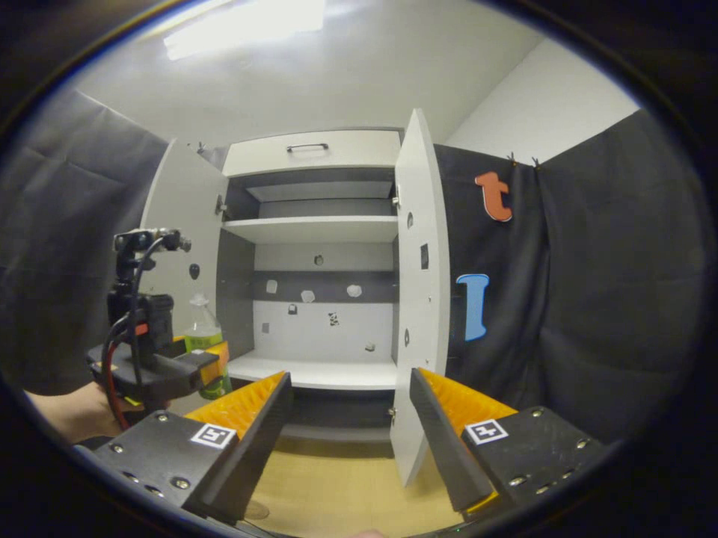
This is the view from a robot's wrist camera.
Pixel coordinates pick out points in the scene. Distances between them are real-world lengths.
### Measure how far the spot at <168, 220> and the spot at <534, 364> are from each other.
~149.8 cm

### Give the depth of the spot at <156, 200> relative to the camera.
29.5 cm.

### Compute the depth of the spot at <168, 220> in camera coordinates.
About 33.9 cm from the camera.

### Please report the distance between the lens and the spot at <534, 364>.
87.0 cm from the camera.

### Is it the case that the spot at <284, 261> is closer to the camera than the spot at <276, 223>? (yes/no)
no

### Tell me how far into the scene the spot at <263, 205> sits, measured from the camera.
I'd say 82.5 cm.

### Determine the distance from the spot at <263, 205> to the spot at <276, 223>.
roughly 32.9 cm

